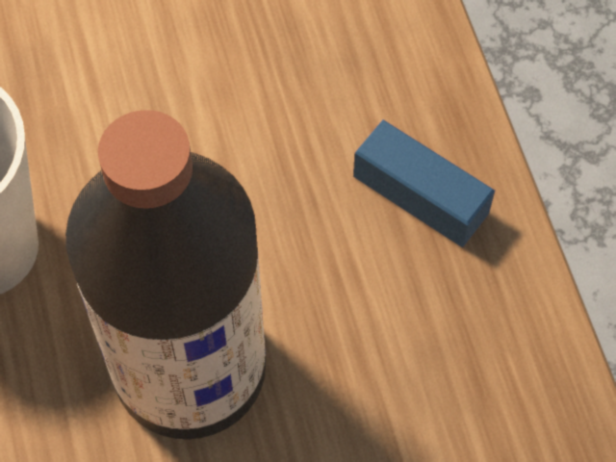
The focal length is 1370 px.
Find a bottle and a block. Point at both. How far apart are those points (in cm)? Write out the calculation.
Bottle: pixel (170, 278), depth ~ 47.5 cm
Block: pixel (423, 183), depth ~ 63.6 cm
Difference across the image ~ 10.8 cm
Depth difference = 63.6 - 47.5 = 16.1 cm
Straight-line distance = sqrt(difference across the image**2 + depth difference**2) = sqrt(10.8**2 + 16.1**2) = 19.4 cm
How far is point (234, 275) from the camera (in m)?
0.490
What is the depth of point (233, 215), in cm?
48.8
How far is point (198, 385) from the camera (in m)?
0.550
